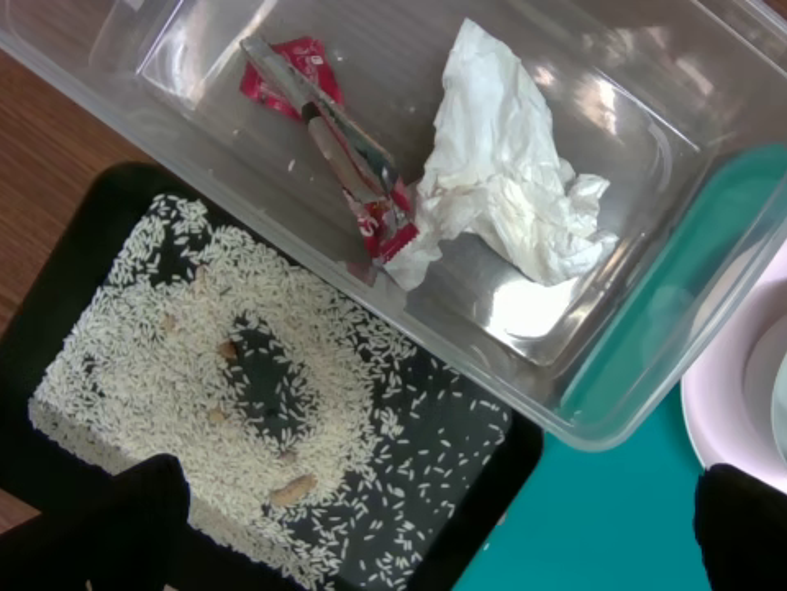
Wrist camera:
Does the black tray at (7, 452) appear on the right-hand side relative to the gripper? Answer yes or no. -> No.
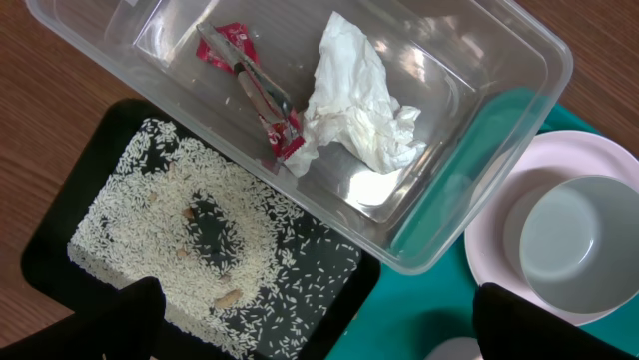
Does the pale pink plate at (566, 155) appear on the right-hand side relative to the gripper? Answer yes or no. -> Yes.
